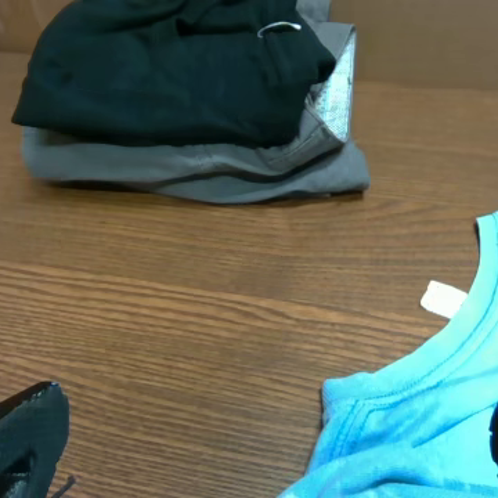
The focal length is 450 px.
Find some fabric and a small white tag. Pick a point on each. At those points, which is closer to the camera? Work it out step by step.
Fabric: at (154, 71), depth ≈ 32.5 cm
Small white tag: at (443, 298), depth ≈ 28.2 cm
Compare the depths: 28.2 < 32.5
Closer to the camera: small white tag
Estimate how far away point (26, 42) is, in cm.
59.5
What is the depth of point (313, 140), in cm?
31.9
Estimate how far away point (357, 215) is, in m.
0.345
